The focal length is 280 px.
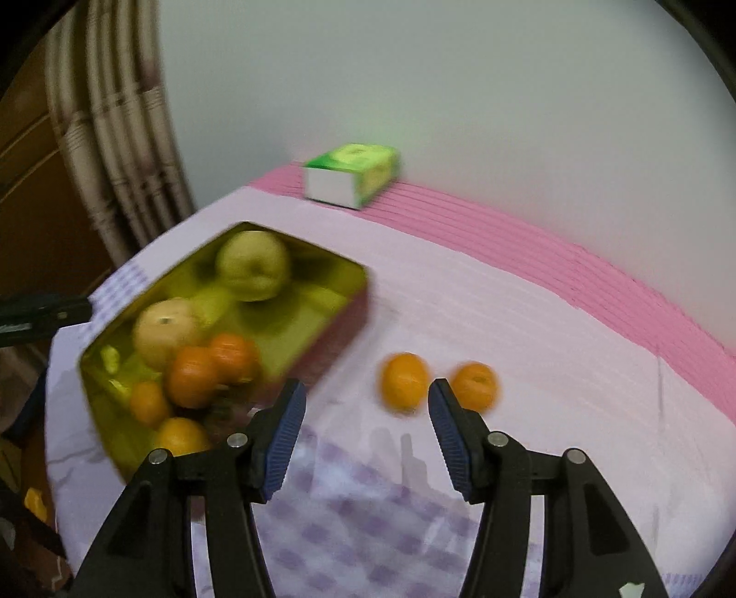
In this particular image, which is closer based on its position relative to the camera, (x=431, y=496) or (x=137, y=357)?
(x=431, y=496)

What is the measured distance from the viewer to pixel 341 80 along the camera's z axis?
14.16 inches

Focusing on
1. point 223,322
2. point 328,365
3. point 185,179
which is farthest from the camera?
point 185,179

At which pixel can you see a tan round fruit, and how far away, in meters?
(166, 329), 0.179 meters

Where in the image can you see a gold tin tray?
[322, 331]

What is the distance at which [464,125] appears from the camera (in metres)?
0.324

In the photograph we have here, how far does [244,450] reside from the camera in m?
0.070

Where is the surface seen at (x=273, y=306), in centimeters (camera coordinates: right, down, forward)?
(-8.7, -0.6, 25.7)

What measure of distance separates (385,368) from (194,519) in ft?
0.572

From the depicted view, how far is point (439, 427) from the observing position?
0.098m

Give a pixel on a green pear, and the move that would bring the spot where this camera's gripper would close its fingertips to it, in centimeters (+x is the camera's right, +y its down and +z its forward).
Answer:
(253, 265), offset (-9.9, -7.8, 10.3)

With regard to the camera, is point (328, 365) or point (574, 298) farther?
point (574, 298)

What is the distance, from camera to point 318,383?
203 millimetres

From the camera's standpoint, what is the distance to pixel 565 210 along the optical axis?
0.315m

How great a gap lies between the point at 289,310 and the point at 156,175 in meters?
1.001

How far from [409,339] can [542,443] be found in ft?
0.456

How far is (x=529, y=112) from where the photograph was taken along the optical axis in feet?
0.844

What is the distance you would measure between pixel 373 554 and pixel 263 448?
122mm

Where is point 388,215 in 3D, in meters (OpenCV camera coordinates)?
(0.031, -0.132, 0.369)

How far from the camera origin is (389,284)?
0.907 ft
